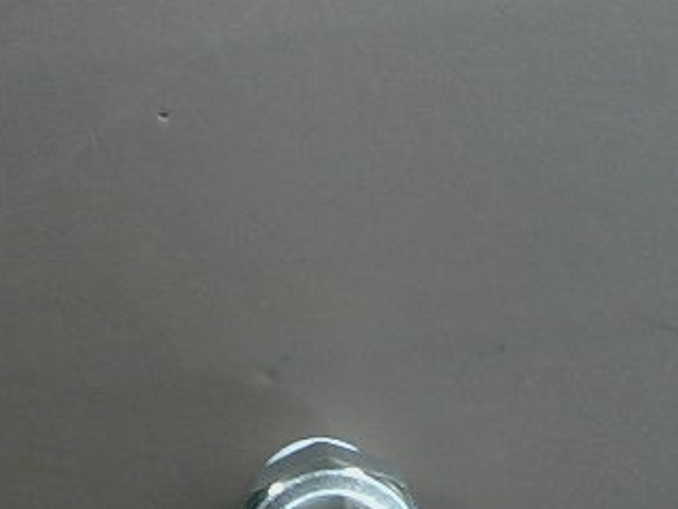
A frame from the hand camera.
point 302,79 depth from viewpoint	23.2 cm
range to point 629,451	24.7 cm
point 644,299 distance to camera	24.4 cm
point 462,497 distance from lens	24.5 cm
